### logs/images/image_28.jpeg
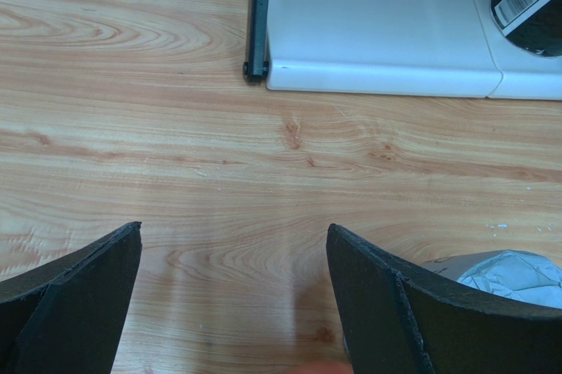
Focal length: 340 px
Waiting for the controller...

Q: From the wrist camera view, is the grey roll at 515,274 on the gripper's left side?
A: no
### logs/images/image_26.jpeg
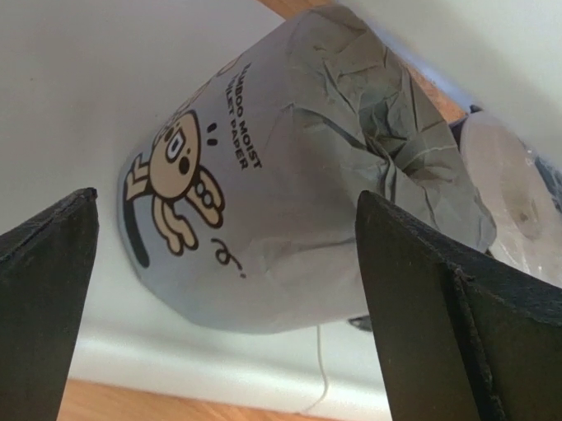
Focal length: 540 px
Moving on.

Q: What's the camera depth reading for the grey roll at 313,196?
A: 6.5 inches
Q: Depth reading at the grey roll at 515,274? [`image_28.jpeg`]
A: 6.7 inches
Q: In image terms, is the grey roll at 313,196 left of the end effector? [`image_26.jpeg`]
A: no
